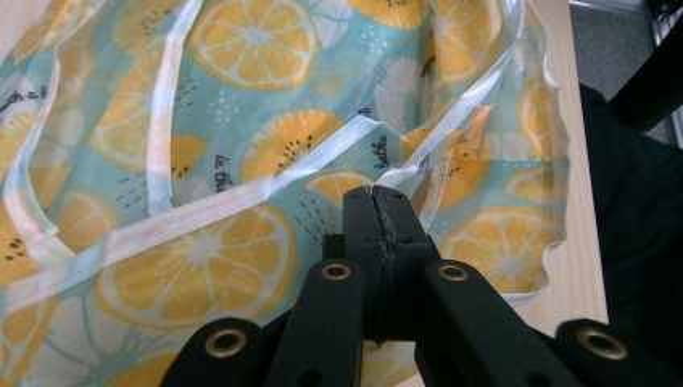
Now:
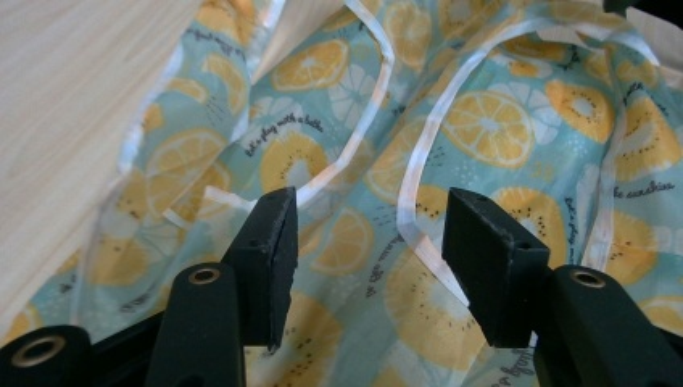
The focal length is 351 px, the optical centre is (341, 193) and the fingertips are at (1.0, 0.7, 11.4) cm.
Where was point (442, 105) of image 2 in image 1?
[186, 17]
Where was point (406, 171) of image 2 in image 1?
[151, 121]
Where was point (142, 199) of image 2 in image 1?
out of view
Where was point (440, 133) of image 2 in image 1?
[187, 57]
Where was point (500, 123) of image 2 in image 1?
[271, 31]
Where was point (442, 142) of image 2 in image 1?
[192, 71]
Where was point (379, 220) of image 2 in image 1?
[124, 199]
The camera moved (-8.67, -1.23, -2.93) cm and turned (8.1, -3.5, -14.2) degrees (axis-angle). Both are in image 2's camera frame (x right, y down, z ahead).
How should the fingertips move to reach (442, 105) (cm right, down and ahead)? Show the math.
Match in image 1: (186, 17)
Lens distortion: small
Without the rotation = (186, 17) rotated by (-8.1, 3.5, 14.2) degrees = (257, 51)
Parallax in x = 257 − 442 = -185 px
Pixels from centre = 257 − 341 = -84 px
Depth = (focal length × move right − pixels from centre × move ahead) ÷ parallax = (351 × (-8.67) − (-84) × (-2.93)) ÷ (-185) = (-3043.17 − 246.12) ÷ (-185) = -3289.29 ÷ (-185) = 17.8 cm
Right of the camera = (x − centre x) × depth ÷ focal length = (442 − 341) × 17.8 ÷ 351 = 5.1 cm
Down from the camera = (y − centre y) × depth ÷ focal length = (105 − 193) × 17.8 ÷ 351 = -4.5 cm
From the fingertips = (right, down, depth) − fingertips = (5.1, -4.5, 17.8) − (1.0, 0.7, 11.4) = (4.1, -5.2, 6.4) cm
Between the fingers? no
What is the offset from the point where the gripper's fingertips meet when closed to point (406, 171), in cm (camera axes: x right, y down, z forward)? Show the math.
Match in image 1: (151, 121)
Lens distortion: small
Without the rotation = (151, 121) rotated by (-8.1, 3.5, 14.2) degrees = (198, 133)
Parallax in x = 198 − 406 = -208 px
Pixels from centre = 198 − 341 = -143 px
Depth = (focal length × move right − pixels from centre × move ahead) ÷ parallax = (351 × (-8.67) − (-143) × (-2.93)) ÷ (-208) = (-3043.17 − 418.99) ÷ (-208) = -3462.16 ÷ (-208) = 16.6 cm
Right of the camera = (x − centre x) × depth ÷ focal length = (406 − 341) × 16.6 ÷ 351 = 3.1 cm
Down from the camera = (y − centre y) × depth ÷ focal length = (171 − 193) × 16.6 ÷ 351 = -1.0 cm
From the fingertips = (right, down, depth) − fingertips = (3.1, -1.0, 16.6) − (1.0, 0.7, 11.4) = (2.1, -1.7, 5.2) cm
Between the fingers? no
